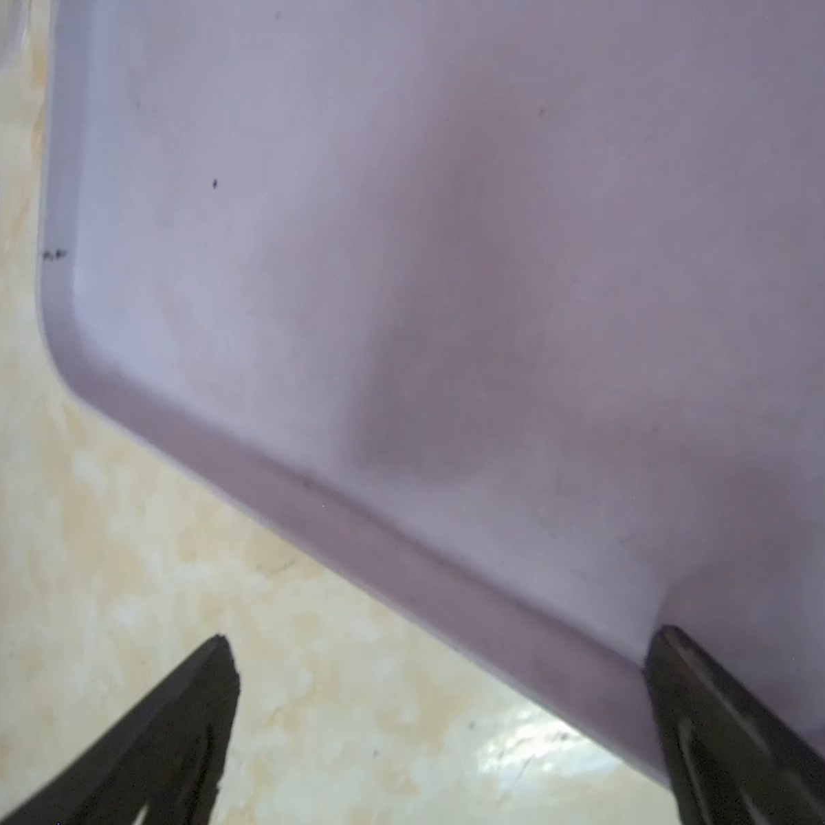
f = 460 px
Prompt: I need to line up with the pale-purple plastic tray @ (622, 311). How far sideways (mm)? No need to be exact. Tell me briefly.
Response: Probably 38 millimeters to the right.

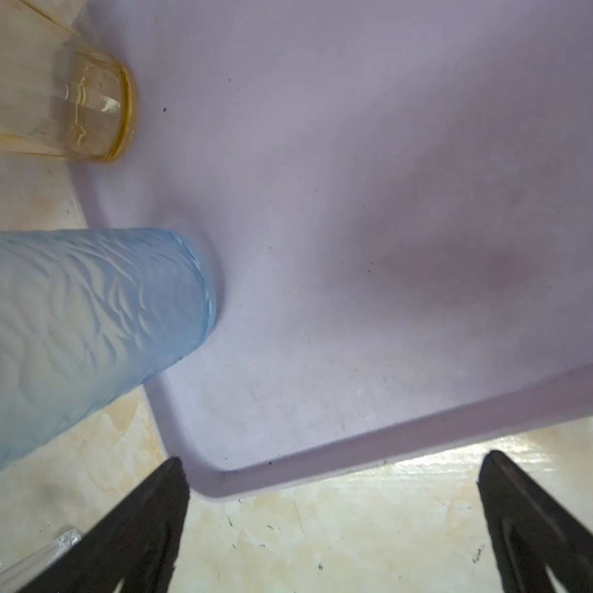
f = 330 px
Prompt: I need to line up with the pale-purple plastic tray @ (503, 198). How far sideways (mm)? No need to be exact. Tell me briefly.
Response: Probably 64 millimeters to the right.

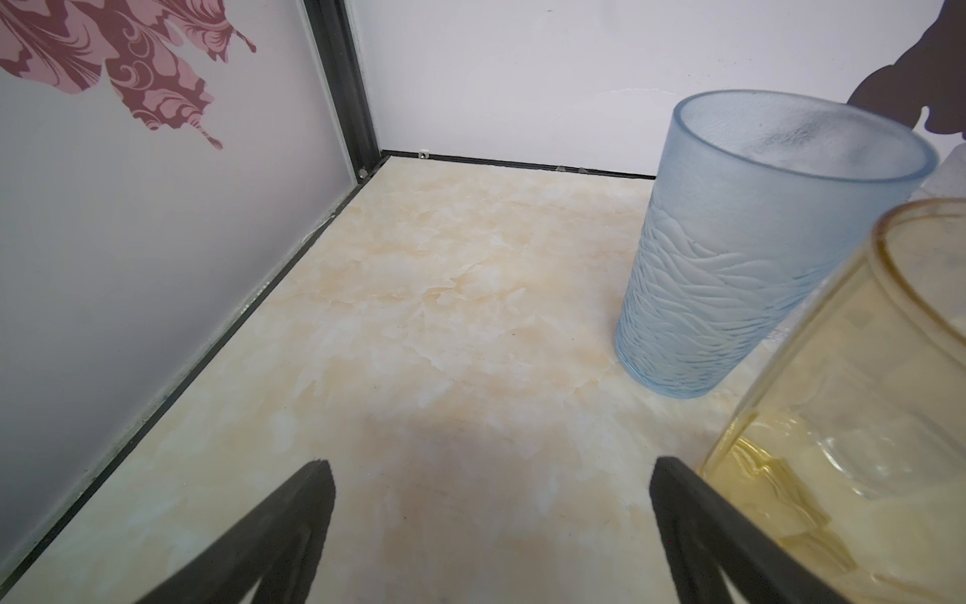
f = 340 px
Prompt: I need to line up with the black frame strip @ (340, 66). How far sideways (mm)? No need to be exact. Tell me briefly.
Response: Probably 165 millimeters to the left.

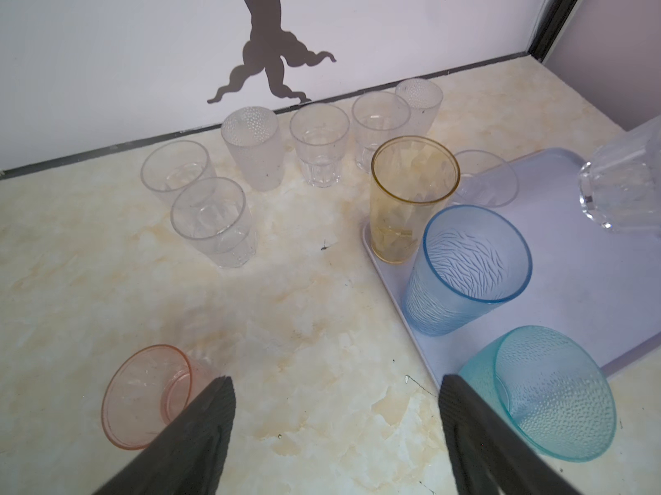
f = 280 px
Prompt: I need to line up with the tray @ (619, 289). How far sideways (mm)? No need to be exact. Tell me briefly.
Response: Probably 358 millimeters to the right.

